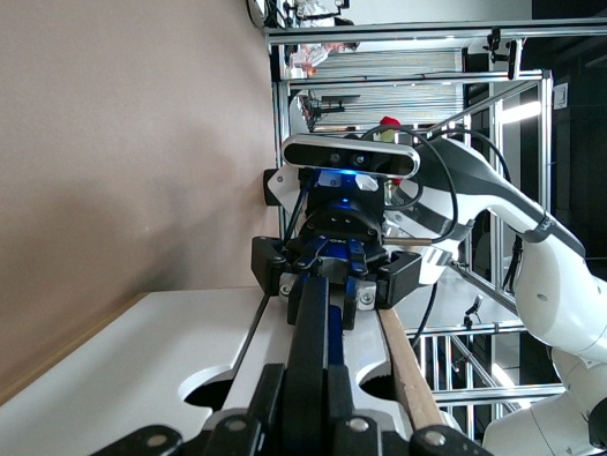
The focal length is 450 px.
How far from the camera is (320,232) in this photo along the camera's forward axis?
34.3 centimetres

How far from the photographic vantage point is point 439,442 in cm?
10.6

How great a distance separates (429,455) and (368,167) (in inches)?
9.85

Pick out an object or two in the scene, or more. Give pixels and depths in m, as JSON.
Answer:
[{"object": "handle bar", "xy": [313, 320], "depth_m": 0.183}]

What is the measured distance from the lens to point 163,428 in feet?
0.383

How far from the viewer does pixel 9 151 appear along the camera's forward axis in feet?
0.800

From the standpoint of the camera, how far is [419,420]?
0.586ft

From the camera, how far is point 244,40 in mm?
953

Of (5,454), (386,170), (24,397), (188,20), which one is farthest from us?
(188,20)

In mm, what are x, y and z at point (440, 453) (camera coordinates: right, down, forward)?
(32, 52, 103)

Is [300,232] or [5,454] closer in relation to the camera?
[5,454]

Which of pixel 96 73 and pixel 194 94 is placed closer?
pixel 96 73

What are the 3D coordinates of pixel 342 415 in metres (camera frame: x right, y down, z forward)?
(0.011, 0.052, 0.125)

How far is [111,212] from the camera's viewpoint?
1.152 ft

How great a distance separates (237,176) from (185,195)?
30.8 centimetres

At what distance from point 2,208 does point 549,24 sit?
1.502 meters

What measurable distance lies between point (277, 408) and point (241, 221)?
721 millimetres

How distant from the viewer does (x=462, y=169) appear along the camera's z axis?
522 millimetres
